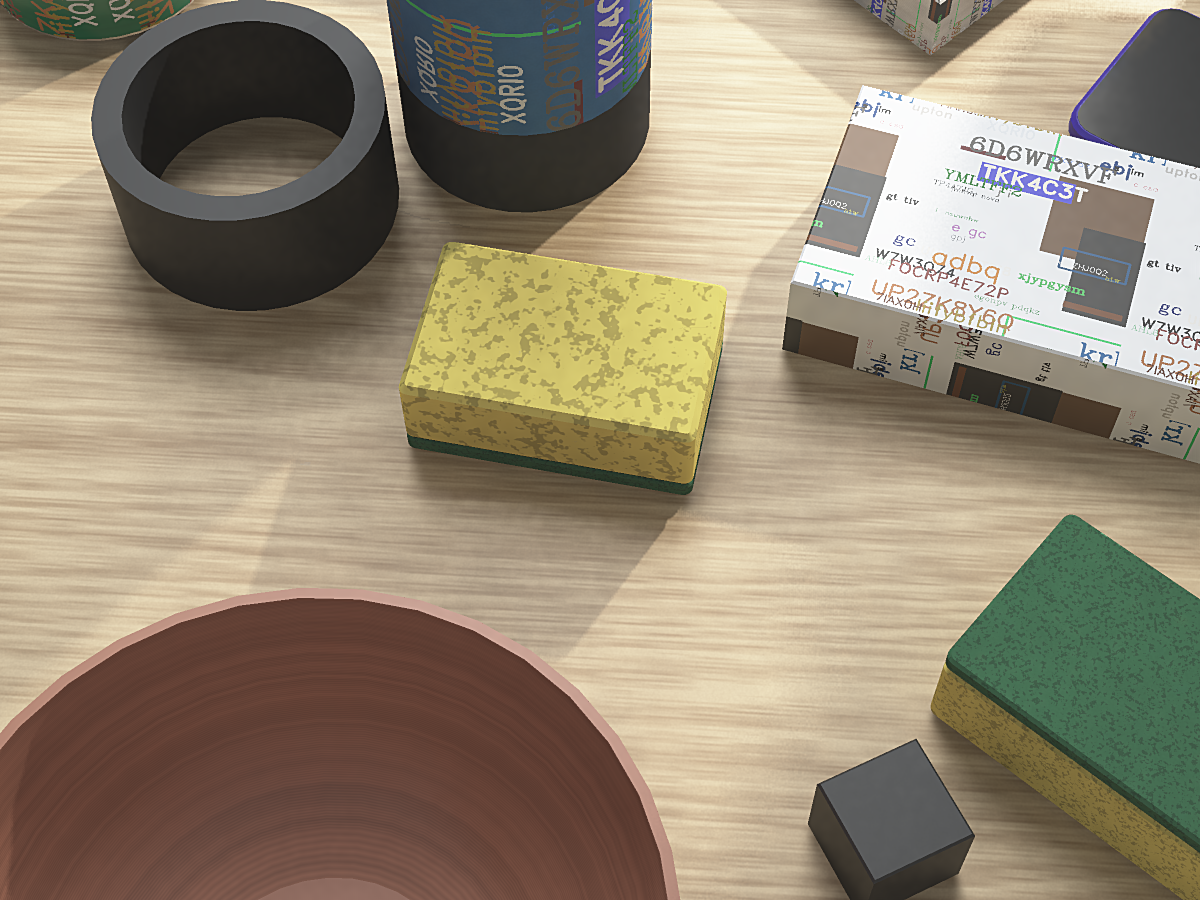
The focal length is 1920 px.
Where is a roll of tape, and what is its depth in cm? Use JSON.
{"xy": [227, 86], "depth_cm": 67.0}
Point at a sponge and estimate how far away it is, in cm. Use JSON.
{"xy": [564, 367], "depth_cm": 58.8}
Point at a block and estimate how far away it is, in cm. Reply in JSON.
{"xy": [890, 826], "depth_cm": 51.2}
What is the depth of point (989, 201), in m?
0.62
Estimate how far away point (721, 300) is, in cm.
60.2
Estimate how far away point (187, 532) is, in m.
0.60
